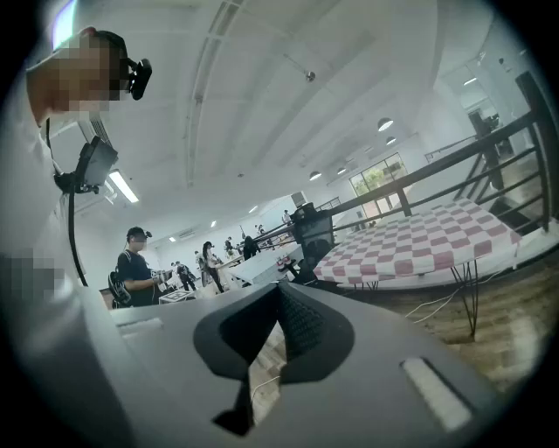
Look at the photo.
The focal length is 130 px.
I want the one farther from the camera, pixel (281, 108) or pixel (220, 197). Use a full sentence.
Answer: From the camera's viewpoint, the farther of pixel (281, 108) and pixel (220, 197) is pixel (220, 197).
Can you tell if pixel (197, 192) is more than 6.9 feet away from the camera?
Answer: yes
the depth at pixel (167, 139)? Use a full sentence.
Answer: In camera coordinates, pixel (167, 139) has a depth of 6.5 feet.
Is pixel (178, 123) at a shallower depth than pixel (353, 261)?
Answer: no
